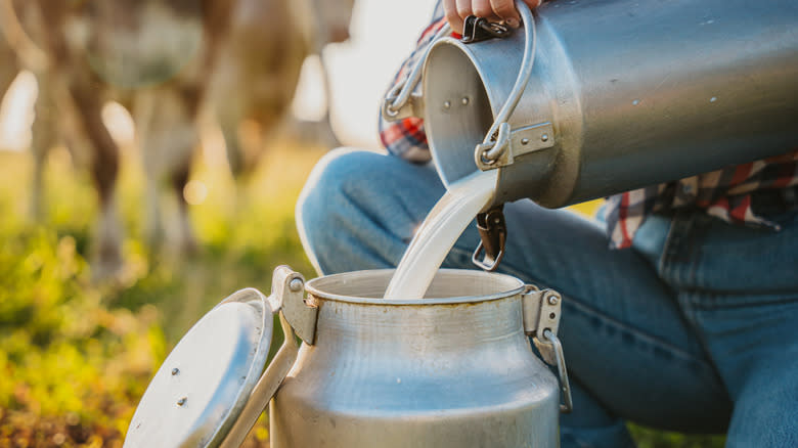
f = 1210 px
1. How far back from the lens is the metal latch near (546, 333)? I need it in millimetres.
Approximately 916 mm.
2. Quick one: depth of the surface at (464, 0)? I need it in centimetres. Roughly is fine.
That's 96 cm.
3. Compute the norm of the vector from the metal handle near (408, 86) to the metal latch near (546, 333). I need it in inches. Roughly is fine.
That's roughly 9 in.
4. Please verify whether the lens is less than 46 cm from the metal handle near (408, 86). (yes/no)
No
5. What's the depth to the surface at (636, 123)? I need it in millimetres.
Looks like 914 mm.
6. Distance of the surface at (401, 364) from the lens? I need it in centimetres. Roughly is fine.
About 86 cm from the camera.
